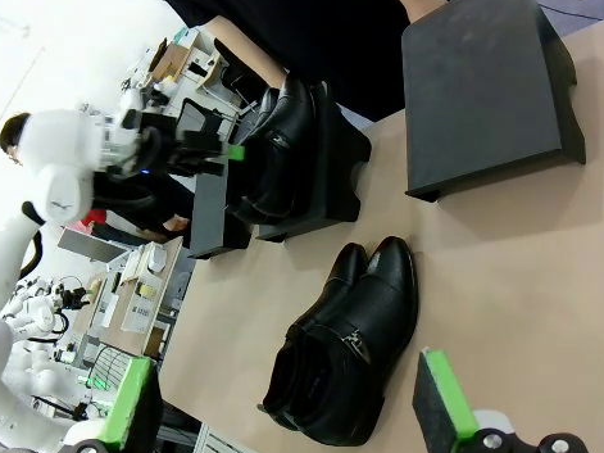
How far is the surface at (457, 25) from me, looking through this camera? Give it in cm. ~51.7 cm.
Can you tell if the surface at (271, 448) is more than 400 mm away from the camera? Yes.
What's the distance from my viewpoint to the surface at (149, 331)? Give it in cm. ~199.6 cm.
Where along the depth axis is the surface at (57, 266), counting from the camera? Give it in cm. ~451.2 cm.
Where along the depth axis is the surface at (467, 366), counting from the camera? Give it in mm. ~453 mm.
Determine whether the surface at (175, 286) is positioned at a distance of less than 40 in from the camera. No.
